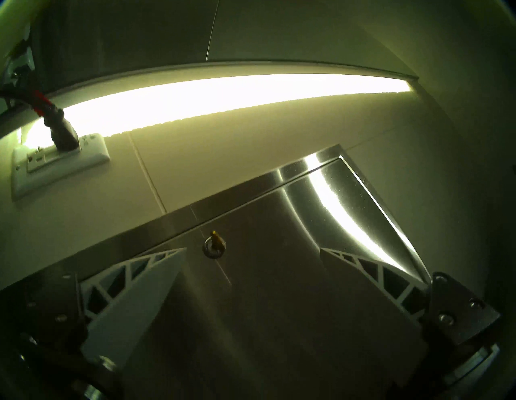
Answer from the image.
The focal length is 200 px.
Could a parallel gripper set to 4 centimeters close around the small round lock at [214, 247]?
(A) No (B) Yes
(B)
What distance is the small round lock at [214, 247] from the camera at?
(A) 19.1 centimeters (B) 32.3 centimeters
(A)
